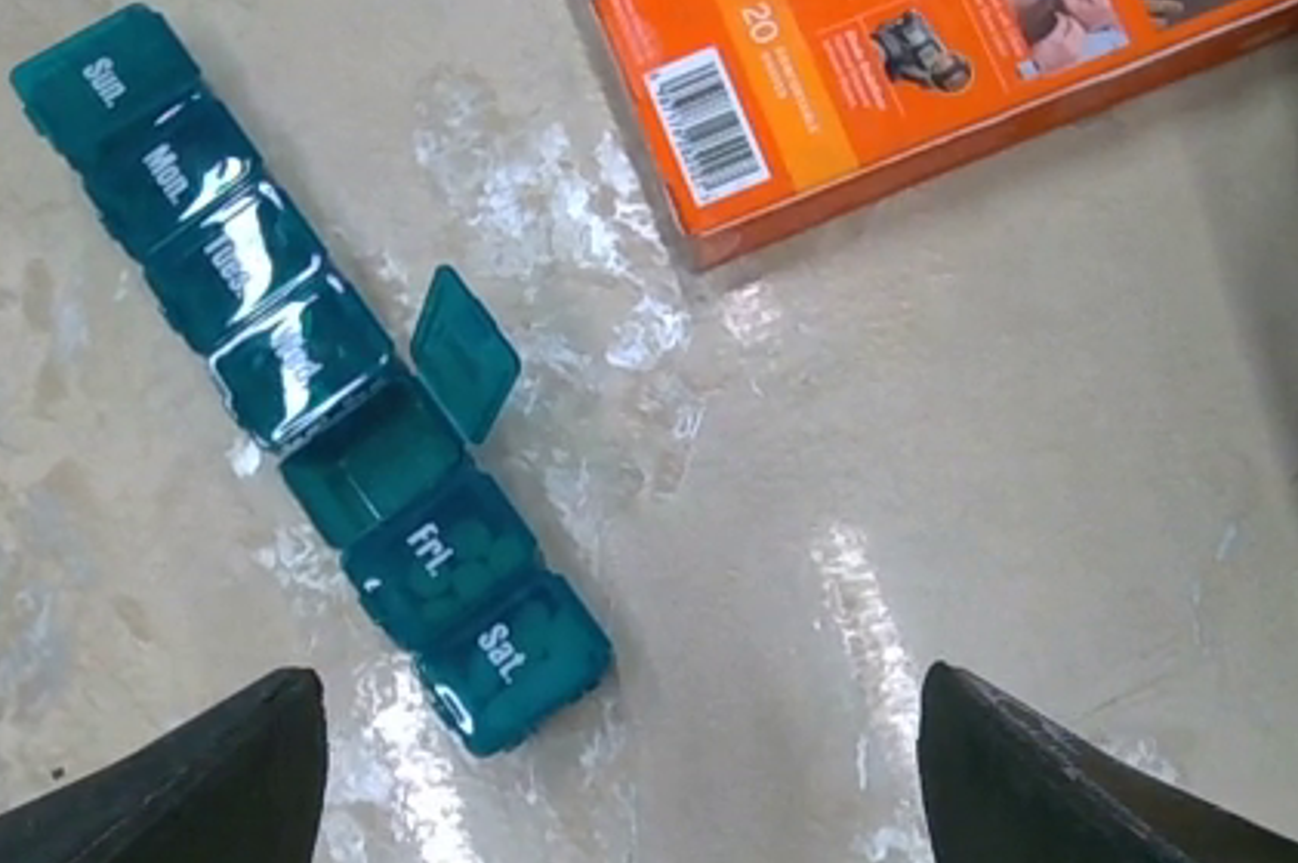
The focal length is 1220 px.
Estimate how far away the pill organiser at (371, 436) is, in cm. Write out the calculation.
Real size ~ 19.9 cm
Edge pixels: (119, 13), (585, 691)
Size in the image = sqrt((585 - 119)**2 + (691 - 13)**2) = 823 px
Depth = focal length * real size / size in the image = 1220 * 19.9 / 823 = 29.5 cm
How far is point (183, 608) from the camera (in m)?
0.300
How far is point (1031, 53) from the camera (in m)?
0.273
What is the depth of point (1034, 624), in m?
0.282
